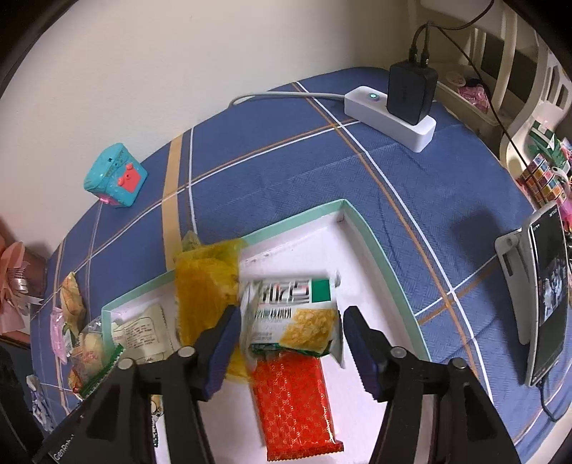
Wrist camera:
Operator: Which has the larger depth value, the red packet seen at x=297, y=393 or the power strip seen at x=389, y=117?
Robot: the power strip
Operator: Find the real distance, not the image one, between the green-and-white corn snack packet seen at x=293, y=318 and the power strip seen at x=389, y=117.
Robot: ~0.231 m
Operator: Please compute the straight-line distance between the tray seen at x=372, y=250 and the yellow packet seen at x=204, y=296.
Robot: ~0.121 m
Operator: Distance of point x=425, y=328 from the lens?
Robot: ~0.141 m
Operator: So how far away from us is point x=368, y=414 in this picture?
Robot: ~0.125 m
